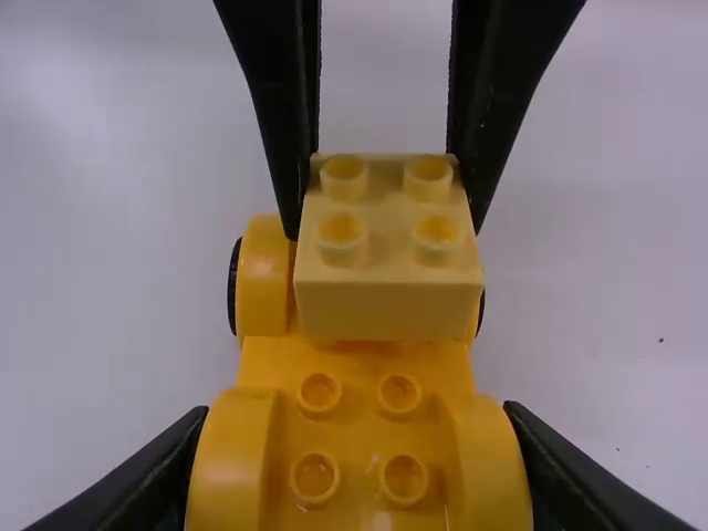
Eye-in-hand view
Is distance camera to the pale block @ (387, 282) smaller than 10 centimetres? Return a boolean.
true
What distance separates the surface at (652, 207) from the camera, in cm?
16.3 centimetres
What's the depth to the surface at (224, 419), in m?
0.076 metres
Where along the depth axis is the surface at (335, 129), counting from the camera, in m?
0.182 metres
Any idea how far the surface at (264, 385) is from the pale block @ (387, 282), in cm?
3.5 centimetres
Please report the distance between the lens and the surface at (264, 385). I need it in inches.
3.5 inches
